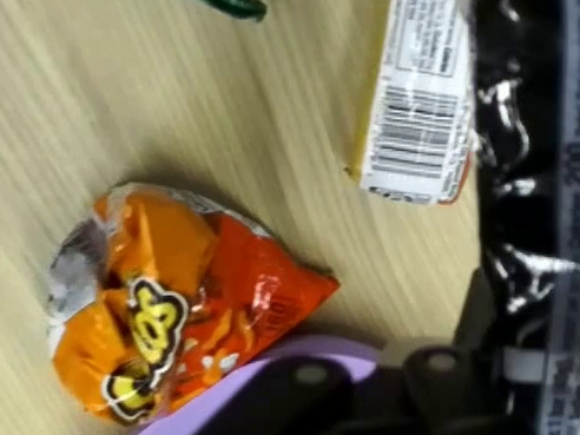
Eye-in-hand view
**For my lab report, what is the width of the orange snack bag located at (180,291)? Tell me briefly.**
The orange snack bag located at (180,291) is roughly 8.7 centimeters across.

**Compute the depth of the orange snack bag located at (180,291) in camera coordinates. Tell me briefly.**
Measured from the camera, the orange snack bag located at (180,291) is 28.4 centimeters away.

